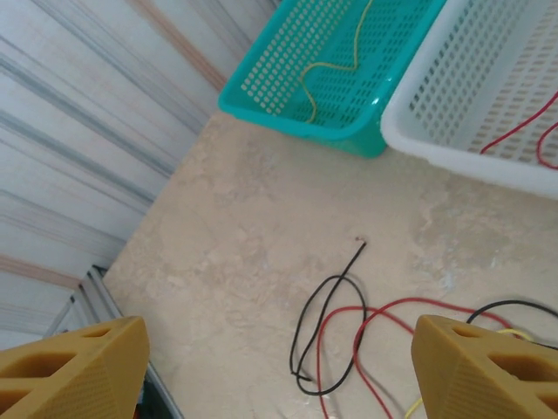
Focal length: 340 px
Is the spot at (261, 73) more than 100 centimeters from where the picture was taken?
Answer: no
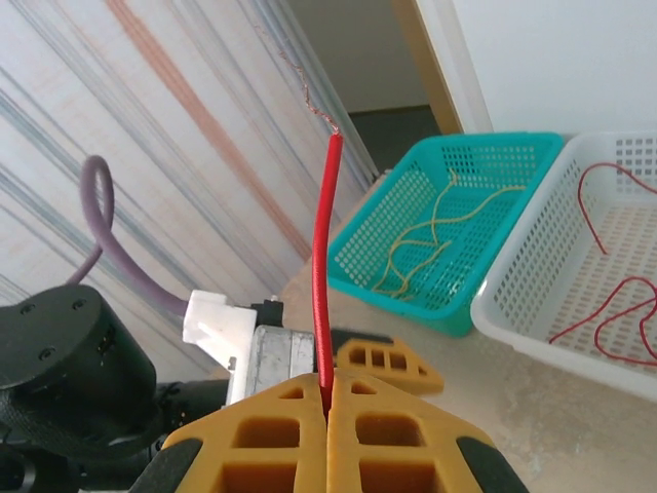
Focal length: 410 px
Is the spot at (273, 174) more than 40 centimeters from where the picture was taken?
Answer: yes
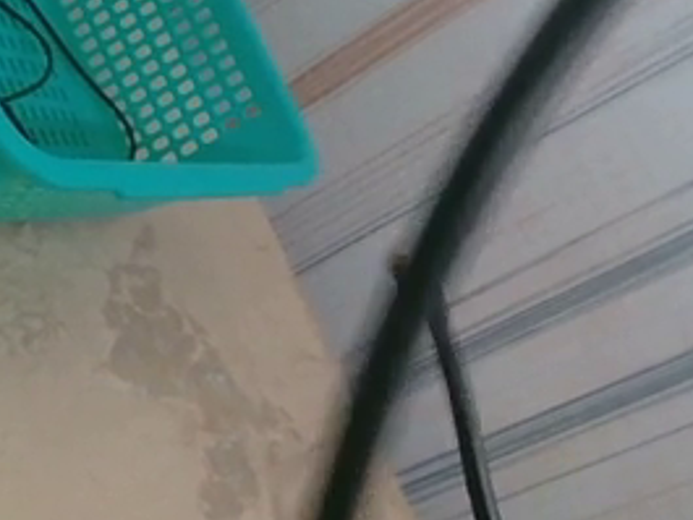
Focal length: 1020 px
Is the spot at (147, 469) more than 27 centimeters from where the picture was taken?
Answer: yes
